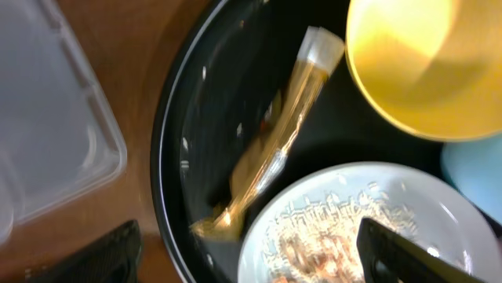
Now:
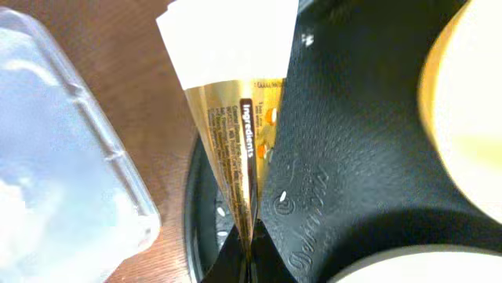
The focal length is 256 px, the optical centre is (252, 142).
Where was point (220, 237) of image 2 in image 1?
[183, 168]
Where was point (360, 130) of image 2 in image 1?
hidden
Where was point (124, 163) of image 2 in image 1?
[99, 97]
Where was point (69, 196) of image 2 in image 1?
[37, 133]
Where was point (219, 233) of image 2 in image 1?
[182, 166]
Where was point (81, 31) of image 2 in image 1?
out of view
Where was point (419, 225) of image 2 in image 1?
[348, 154]
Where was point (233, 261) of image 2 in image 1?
on the gripper
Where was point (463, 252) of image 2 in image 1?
[377, 166]
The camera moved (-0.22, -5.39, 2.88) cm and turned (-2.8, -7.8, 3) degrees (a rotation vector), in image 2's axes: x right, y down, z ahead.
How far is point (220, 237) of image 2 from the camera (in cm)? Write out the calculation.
In image 1: (183, 168)
Lens distortion: small
With the camera's turn undone = (183, 168) rotated by (2.8, 7.8, -3) degrees = (221, 157)
Disparity in y = 157 − 237 = -80 px
Pixels from centre = 157 − 142 = 15 px
Depth = (focal length × move down − pixels from centre × move ahead) ÷ disparity = (256 × (-5.39) − 15 × 2.88) ÷ (-80) = (-1379.84 − 43.2) ÷ (-80) = -1423.04 ÷ (-80) = 17.8 cm
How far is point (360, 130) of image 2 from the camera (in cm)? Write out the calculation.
In image 1: hidden, so can't triangulate
Depth ≈ 14.5 cm
